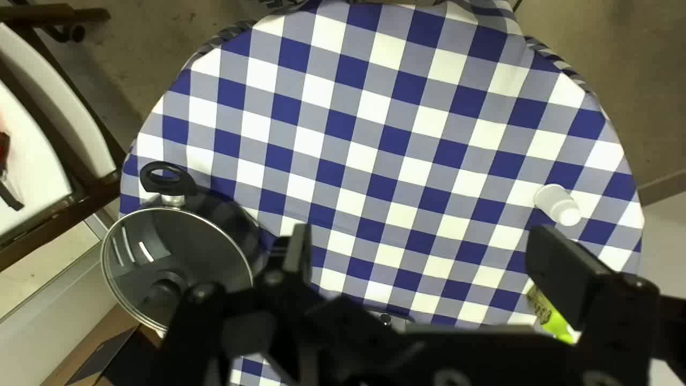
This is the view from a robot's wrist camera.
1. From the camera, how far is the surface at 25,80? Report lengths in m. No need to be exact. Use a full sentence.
Relative to the camera, the surface at 25,80 sits at a depth of 0.94 m.
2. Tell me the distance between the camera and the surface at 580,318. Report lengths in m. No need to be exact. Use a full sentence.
The camera sees the surface at 580,318 at a depth of 0.13 m.
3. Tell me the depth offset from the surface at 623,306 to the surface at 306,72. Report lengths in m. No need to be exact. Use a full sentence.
With the surface at 623,306 set to zero depth, the surface at 306,72 sits at 0.47 m.
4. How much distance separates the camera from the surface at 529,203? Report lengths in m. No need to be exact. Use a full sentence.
The z-distance from the camera to the surface at 529,203 is 0.61 m.
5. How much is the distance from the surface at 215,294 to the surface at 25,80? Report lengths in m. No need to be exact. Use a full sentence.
Measured point to point, the surface at 215,294 and the surface at 25,80 are 1.15 m apart.
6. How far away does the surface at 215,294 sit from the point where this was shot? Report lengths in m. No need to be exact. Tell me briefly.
The camera depth at the surface at 215,294 is 0.11 m.
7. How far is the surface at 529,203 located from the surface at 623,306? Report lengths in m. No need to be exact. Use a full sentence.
The surface at 623,306 lies at a distance from the surface at 529,203 of about 0.55 m.
